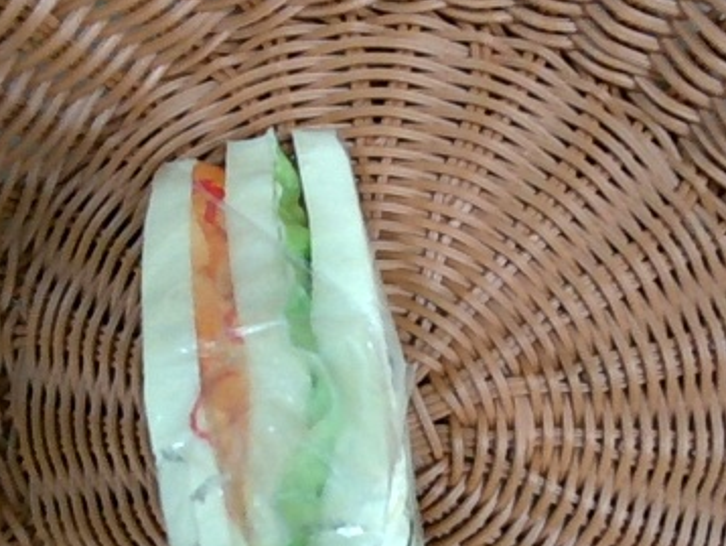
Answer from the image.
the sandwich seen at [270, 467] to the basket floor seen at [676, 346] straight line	5 inches.
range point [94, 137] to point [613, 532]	7 inches.
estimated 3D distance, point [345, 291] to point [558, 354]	3 inches.
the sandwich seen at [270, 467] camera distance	5 inches.
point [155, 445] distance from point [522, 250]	4 inches.
